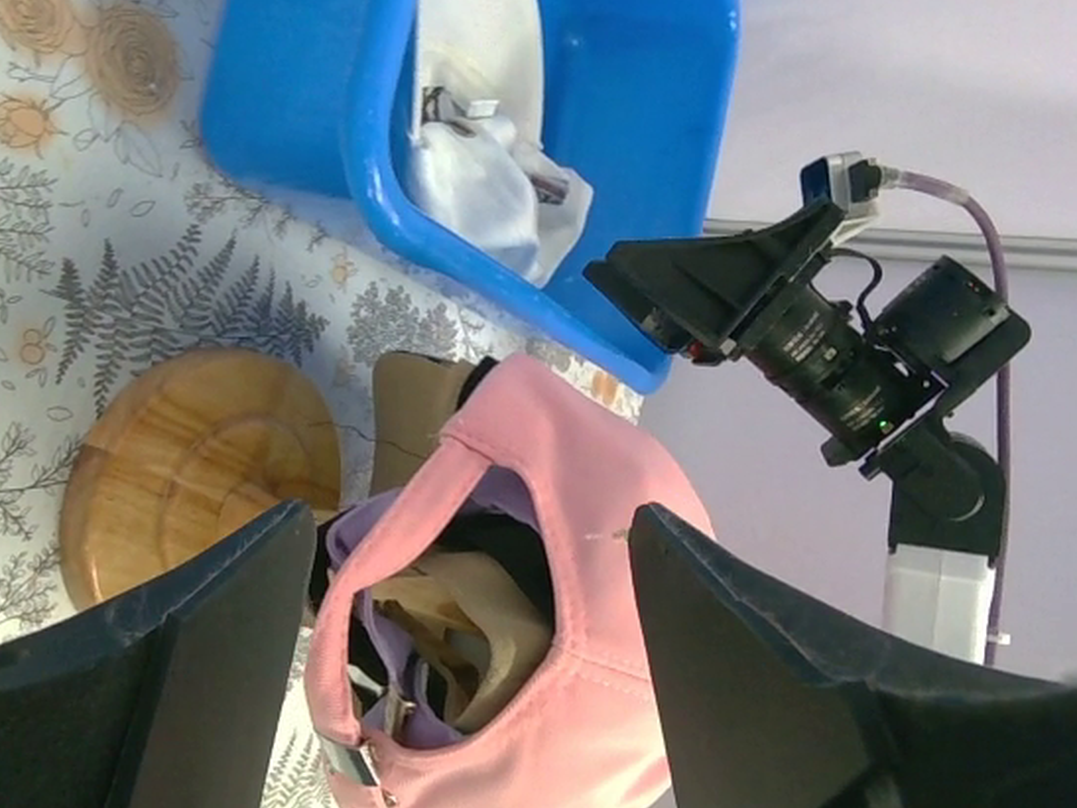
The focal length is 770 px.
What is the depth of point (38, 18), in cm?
27.3
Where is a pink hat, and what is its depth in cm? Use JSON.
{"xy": [640, 708], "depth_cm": 22.6}
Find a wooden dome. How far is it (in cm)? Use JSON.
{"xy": [197, 471], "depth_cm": 34.0}
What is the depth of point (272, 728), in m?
0.12
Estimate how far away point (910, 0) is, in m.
0.54
